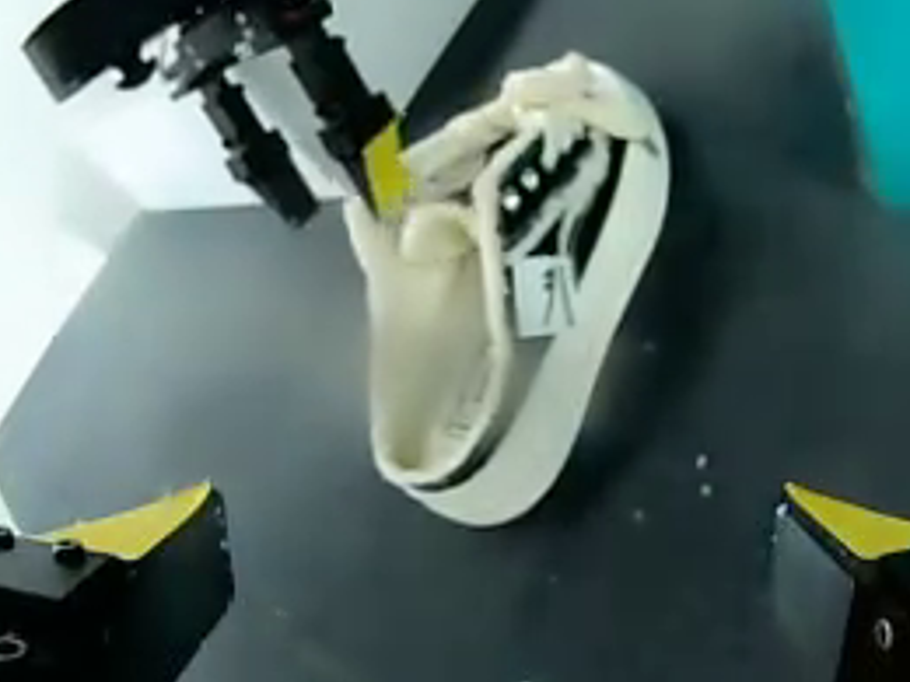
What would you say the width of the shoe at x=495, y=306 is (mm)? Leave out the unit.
131
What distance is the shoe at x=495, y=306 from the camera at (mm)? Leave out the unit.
303
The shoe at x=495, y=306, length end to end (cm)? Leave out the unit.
22.0
